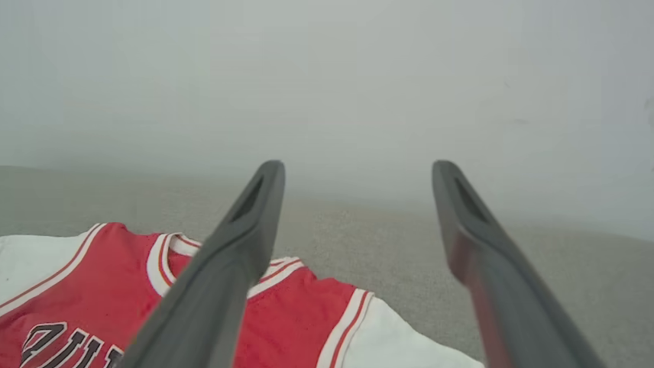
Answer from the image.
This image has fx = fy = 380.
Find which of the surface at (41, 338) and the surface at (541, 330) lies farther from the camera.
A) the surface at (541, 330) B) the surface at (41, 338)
B) the surface at (41, 338)
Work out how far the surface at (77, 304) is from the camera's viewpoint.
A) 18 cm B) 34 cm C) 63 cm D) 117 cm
B) 34 cm
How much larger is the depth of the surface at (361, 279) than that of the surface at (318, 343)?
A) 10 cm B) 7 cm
B) 7 cm
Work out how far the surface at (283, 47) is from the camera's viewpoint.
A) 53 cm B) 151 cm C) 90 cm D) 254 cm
A) 53 cm
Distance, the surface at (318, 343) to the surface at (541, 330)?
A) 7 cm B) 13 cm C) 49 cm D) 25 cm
D) 25 cm
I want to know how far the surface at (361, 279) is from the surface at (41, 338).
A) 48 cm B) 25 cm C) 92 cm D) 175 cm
B) 25 cm
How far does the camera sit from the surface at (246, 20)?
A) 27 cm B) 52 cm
B) 52 cm
